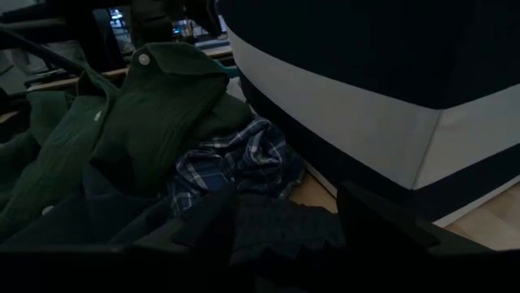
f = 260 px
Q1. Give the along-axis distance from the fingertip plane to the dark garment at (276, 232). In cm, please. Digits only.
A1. 3.5

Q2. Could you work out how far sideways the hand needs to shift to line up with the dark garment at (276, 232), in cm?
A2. 0.1 to the left

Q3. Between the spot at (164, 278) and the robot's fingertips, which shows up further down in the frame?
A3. the spot at (164, 278)

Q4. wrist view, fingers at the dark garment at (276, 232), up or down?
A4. down

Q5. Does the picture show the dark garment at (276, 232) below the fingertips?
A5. yes

